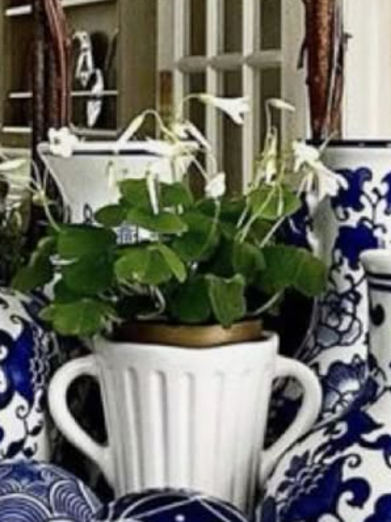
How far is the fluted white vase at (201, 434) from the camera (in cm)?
77.1
